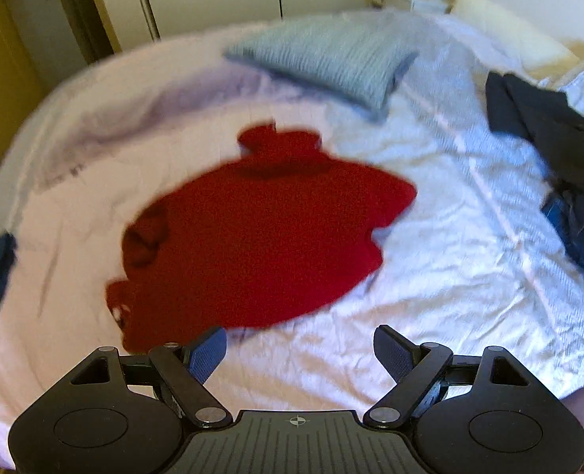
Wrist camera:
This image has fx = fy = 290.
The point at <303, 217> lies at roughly 42.9 cm from the camera.
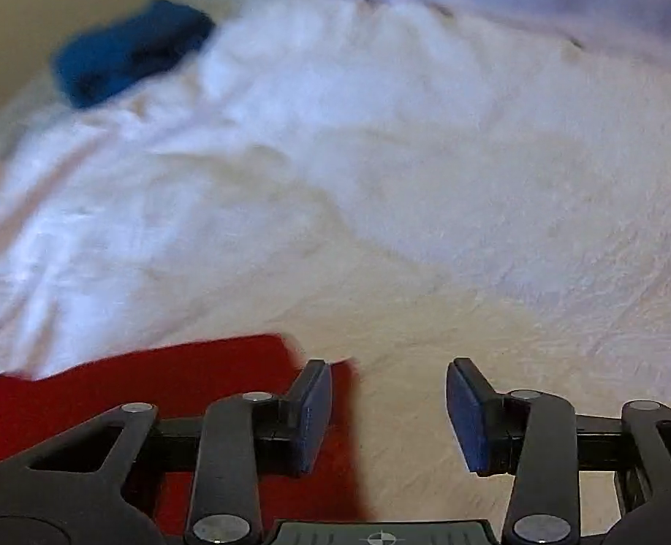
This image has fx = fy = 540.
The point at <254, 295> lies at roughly 34.6 cm from the camera.
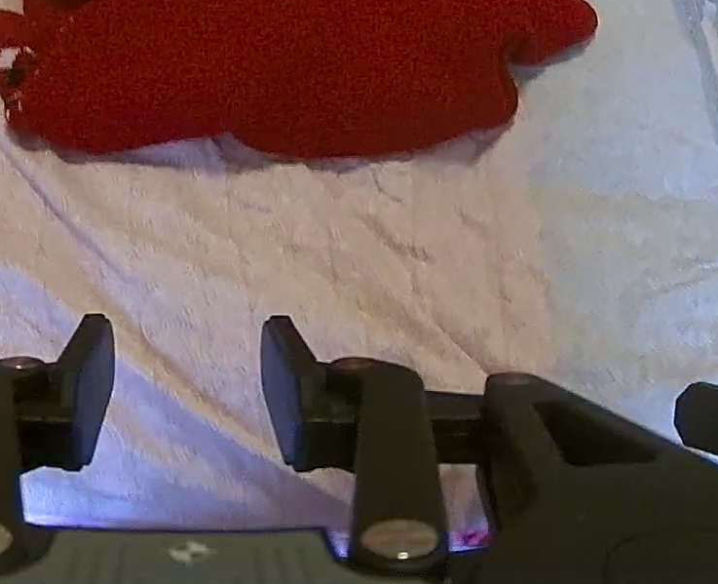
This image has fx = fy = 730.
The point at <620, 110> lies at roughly 59.3 cm from the camera.
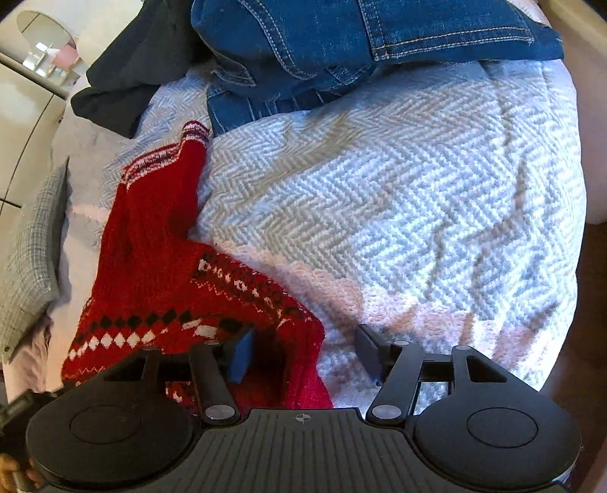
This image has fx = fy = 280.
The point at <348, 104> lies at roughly 19.8 cm from the camera.
